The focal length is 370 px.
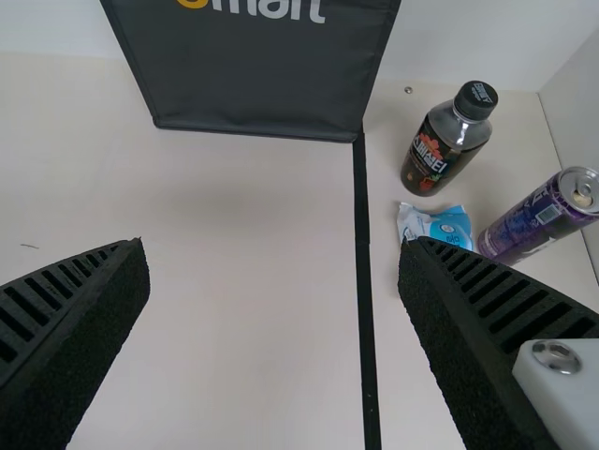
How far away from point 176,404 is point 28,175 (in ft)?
1.17

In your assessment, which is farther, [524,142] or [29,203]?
[524,142]

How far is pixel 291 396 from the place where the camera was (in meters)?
0.39

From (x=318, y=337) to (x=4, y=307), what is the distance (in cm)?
37.3

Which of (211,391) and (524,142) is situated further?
(524,142)

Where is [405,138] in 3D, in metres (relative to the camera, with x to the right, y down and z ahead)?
(0.159, -0.130, 0.553)

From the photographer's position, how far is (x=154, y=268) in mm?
442

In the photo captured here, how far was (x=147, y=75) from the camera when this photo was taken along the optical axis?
447 millimetres

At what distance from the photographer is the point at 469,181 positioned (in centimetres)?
52.9

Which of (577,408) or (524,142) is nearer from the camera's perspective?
(577,408)

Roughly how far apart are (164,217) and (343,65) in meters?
0.29

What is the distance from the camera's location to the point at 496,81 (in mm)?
603

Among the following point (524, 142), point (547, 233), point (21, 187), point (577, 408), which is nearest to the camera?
point (577, 408)

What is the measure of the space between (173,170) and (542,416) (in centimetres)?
50.3

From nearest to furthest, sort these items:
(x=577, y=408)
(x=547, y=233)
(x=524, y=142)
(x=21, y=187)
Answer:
(x=577, y=408), (x=547, y=233), (x=21, y=187), (x=524, y=142)

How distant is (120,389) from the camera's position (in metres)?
0.39

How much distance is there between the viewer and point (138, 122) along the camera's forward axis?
53.0 cm

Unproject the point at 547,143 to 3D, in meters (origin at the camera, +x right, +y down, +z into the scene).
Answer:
(0.387, -0.126, 0.571)

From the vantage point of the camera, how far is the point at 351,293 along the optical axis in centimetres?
44.6

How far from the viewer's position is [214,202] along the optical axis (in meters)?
0.48

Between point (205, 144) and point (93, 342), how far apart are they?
0.47 metres

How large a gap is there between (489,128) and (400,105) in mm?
200

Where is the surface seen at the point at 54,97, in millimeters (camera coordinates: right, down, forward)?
(-365, -188, 540)
